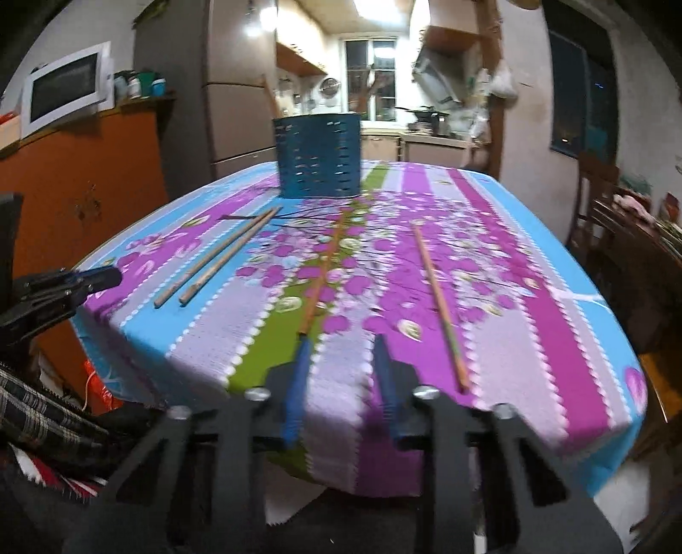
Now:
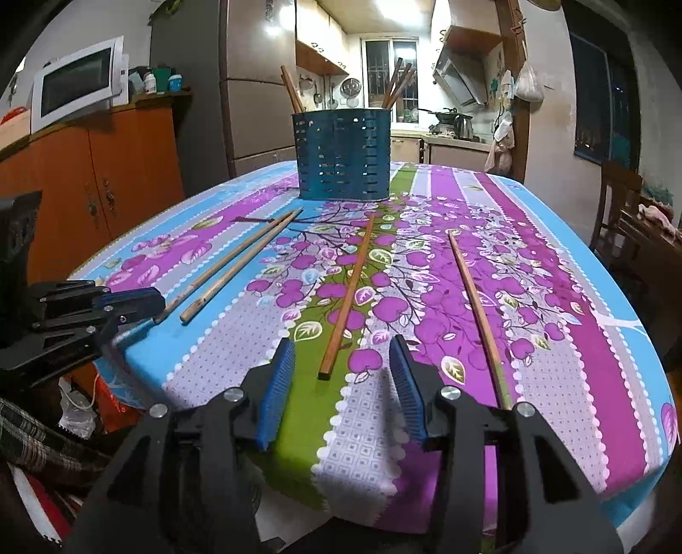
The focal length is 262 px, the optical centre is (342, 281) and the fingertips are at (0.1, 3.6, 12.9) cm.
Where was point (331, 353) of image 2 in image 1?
[308, 319]
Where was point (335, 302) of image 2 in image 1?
[311, 281]
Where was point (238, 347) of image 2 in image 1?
[231, 320]
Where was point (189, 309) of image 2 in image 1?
[187, 292]
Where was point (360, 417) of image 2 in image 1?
[333, 367]
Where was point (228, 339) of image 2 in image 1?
[222, 314]
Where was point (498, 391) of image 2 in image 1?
[450, 347]
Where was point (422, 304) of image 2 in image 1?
[386, 281]
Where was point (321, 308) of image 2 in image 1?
[300, 286]
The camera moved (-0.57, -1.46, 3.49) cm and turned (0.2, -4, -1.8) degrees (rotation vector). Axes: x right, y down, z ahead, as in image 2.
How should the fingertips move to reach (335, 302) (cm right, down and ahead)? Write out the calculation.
Same point in image 1: (311, 281)
Lens distortion: small
With the camera's turn undone = (311, 281) rotated by (-0.2, 4, 1.8) degrees = (329, 281)
Disparity in y = 281 - 302 = -21 px
Pixels from centre = 281 - 281 = 0 px
Depth = (focal length × move down - pixels from centre × move ahead) / disparity = (262 × (-1.46) - 0 × 3.49) / (-21) = (-382.52 - 0) / (-21) = -382.52 / (-21) = 18.2 cm
Right of the camera = (x - centre x) × depth / focal length = (335 - 342) × 18.2 / 262 = -0.5 cm
Down from the camera = (y - centre y) × depth / focal length = (302 - 281) × 18.2 / 262 = 1.5 cm
From the fingertips = (right, down, depth) - fingertips = (-0.5, 1.5, 18.2) - (0.1, 3.6, 12.9) = (-0.6, -2.1, 5.3) cm
Is that point where the fingertips would close? no
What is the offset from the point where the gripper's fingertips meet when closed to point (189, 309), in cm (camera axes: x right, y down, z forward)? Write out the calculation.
Same point in image 1: (187, 292)
Lens distortion: too large to triangulate
Estimated depth ≈ 17.4 cm
Right of the camera ≈ -11.6 cm
Down from the camera ≈ 2.1 cm
From the fingertips = (right, down, depth) - fingertips = (-11.6, 2.1, 17.4) - (0.1, 3.6, 12.9) = (-11.7, -1.5, 4.5) cm
Is that point where the fingertips would close? no
